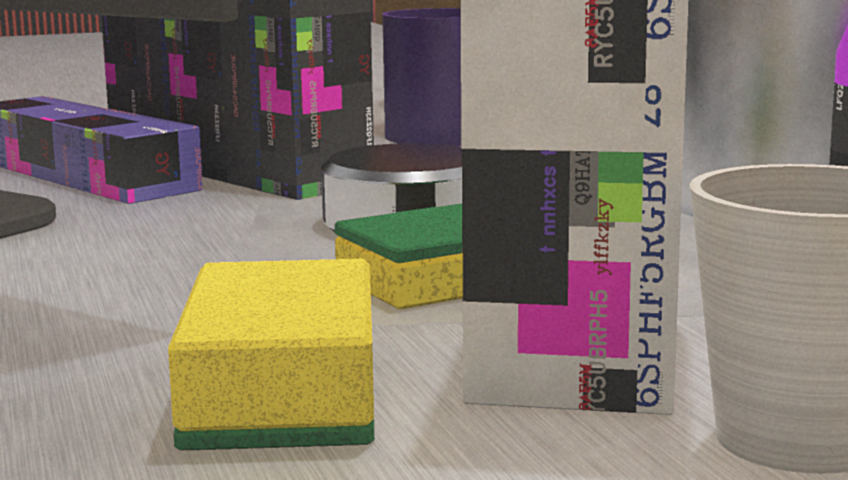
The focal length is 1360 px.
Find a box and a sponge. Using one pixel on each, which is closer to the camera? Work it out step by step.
Box: at (99, 149), depth ~ 75.1 cm
Sponge: at (274, 356), depth ~ 40.3 cm
Comparison: 40.3 < 75.1
Answer: sponge
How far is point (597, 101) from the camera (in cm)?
41.1
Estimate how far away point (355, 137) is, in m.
0.763
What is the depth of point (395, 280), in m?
0.541
